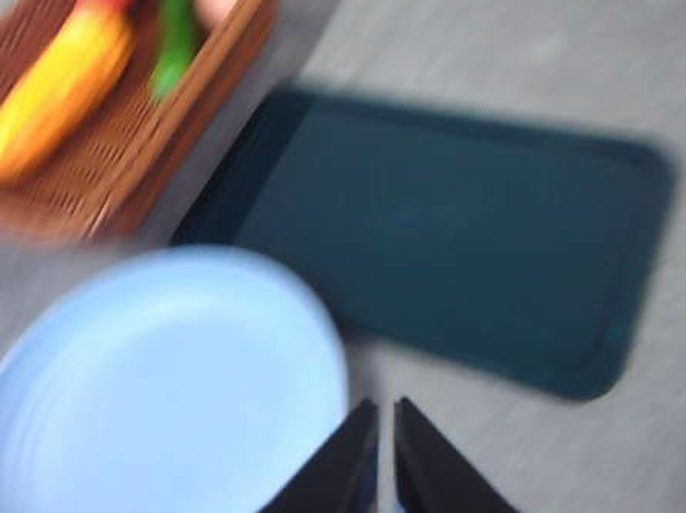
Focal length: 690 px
**sideways move needed to align with the wicker basket at pixel (100,191)? Use centimetres. Positive means left.**
15.5

**Looking down the gripper's axis, how far ahead of the tips is the wicker basket at pixel (100,191)? Use centimetres.**
26.7

